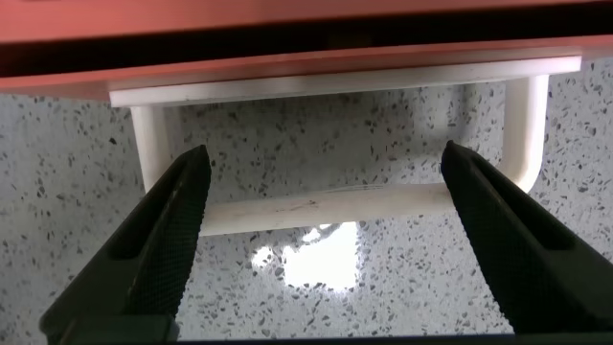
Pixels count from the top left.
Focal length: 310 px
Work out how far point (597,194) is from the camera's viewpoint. 16.7 cm
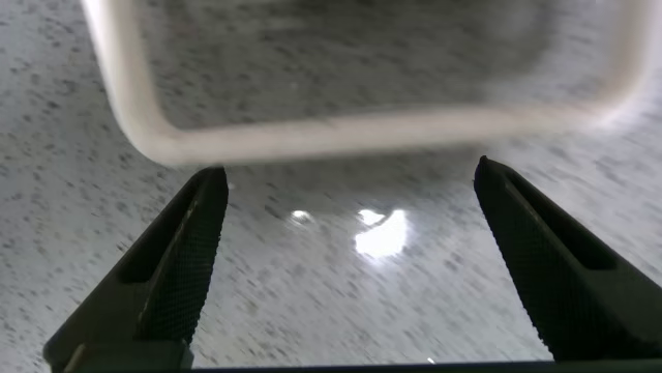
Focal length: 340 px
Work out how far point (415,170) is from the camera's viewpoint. 14.0 cm
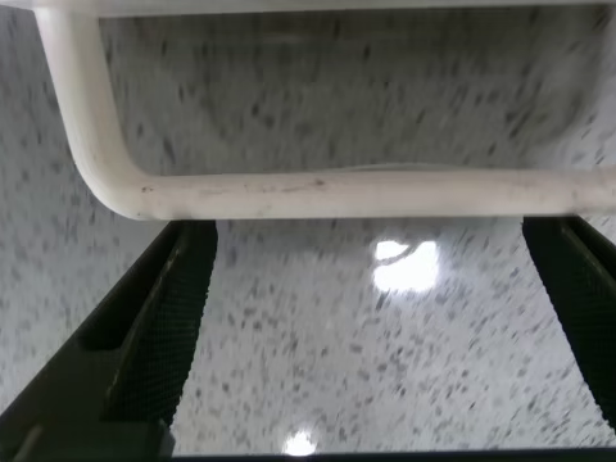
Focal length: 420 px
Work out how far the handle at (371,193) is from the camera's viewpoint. 9.1 cm
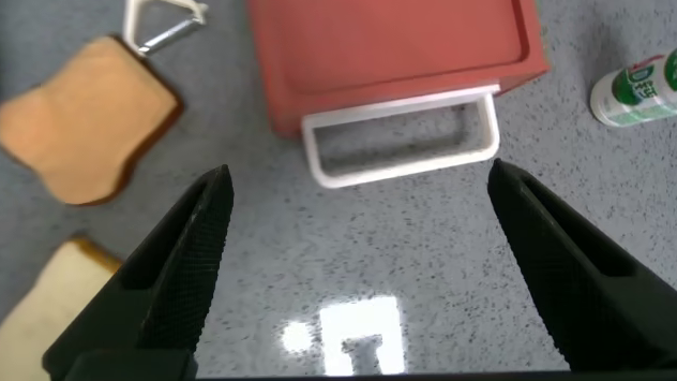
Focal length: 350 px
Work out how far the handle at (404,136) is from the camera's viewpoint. 30.6 cm
